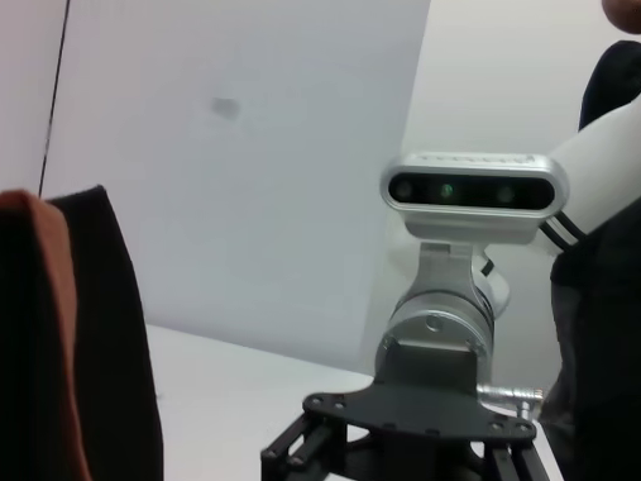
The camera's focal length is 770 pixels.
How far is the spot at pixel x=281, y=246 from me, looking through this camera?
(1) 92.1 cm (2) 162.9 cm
(1) 92.1 cm
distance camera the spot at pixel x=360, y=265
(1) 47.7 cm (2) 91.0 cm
(2) 91.0 cm
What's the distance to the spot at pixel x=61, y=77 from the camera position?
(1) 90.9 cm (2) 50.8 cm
(1) 90.9 cm
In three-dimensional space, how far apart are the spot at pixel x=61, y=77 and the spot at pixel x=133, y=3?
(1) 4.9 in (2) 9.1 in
(1) 4.9 in
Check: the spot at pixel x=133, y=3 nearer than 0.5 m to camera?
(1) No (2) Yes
(1) No
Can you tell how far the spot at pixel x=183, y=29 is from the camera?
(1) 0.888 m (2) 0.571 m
(1) 0.888 m
